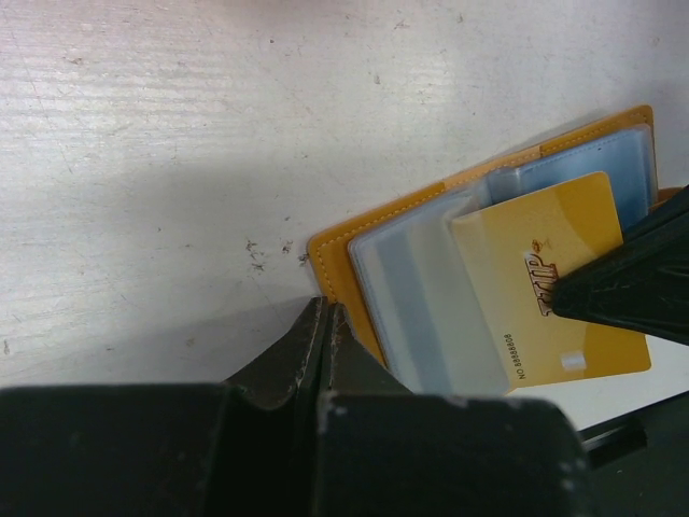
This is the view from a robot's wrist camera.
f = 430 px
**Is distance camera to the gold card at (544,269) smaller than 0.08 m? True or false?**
false

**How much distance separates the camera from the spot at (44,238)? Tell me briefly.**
The depth of the spot at (44,238) is 0.117 m.

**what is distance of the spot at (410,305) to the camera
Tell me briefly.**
In this image, the depth of the spot at (410,305) is roughly 0.159 m.

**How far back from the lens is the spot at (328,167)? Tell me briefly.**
The distance between the lens and the spot at (328,167) is 0.143 m.

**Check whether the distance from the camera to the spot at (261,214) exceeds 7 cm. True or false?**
true

